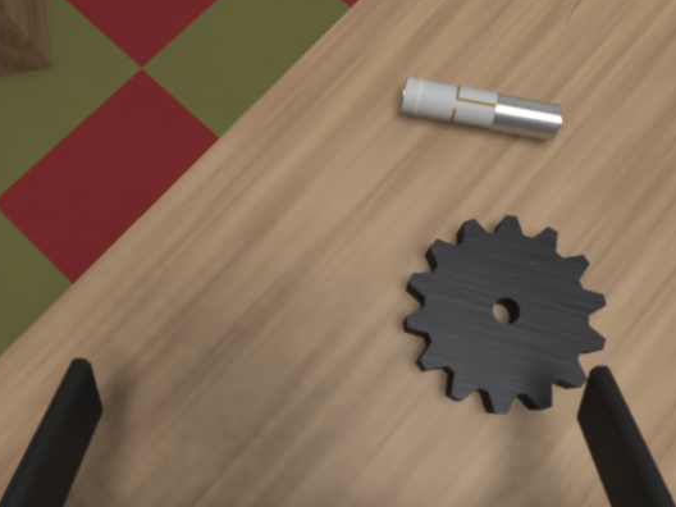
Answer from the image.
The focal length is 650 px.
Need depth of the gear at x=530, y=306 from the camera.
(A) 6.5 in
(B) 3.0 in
A
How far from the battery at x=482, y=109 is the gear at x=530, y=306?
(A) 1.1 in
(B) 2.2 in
B
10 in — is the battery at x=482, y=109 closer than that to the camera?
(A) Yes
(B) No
A
